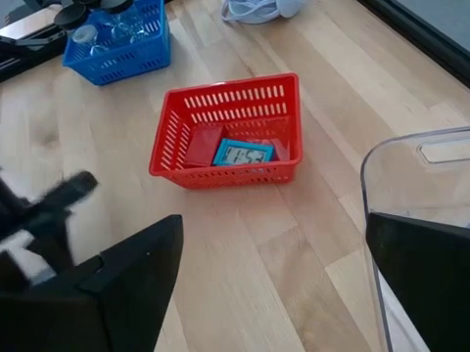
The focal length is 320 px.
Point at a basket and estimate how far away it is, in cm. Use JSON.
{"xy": [230, 132], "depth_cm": 38.8}
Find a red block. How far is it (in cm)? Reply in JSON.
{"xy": [199, 147], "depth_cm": 37.4}
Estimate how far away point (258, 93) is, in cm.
36.2
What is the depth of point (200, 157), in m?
0.364
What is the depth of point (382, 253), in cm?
9.8
